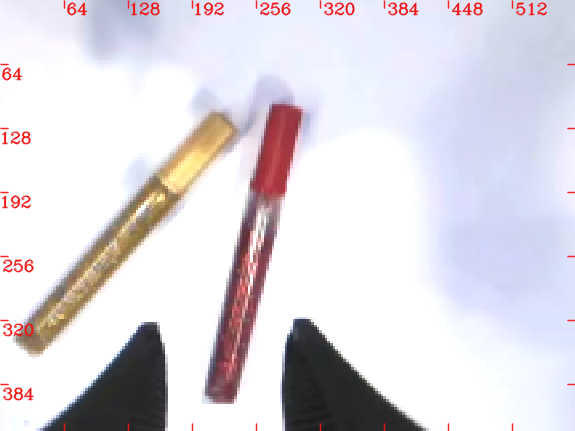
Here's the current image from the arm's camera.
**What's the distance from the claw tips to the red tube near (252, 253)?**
8.3 cm

